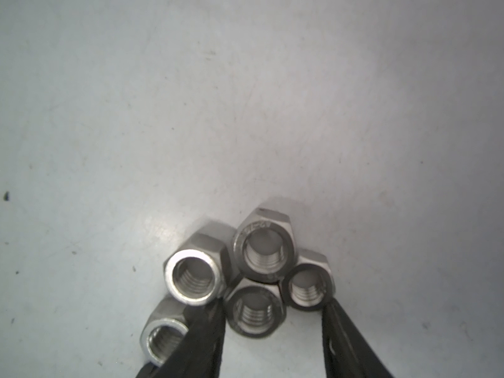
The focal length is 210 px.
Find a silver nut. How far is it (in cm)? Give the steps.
Location: (253, 314)
Edge pixels: (224, 302), (285, 316)
Size in the image = sqrt((285 - 224)**2 + (316 - 302)**2) = 63 px
Actual size ~ 2.5 cm
Distance = focal length * actual size / size in the image = 210 * 2.5 / 63 = 8.3 cm
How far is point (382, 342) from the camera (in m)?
0.096
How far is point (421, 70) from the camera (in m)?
0.079
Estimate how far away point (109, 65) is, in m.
0.081
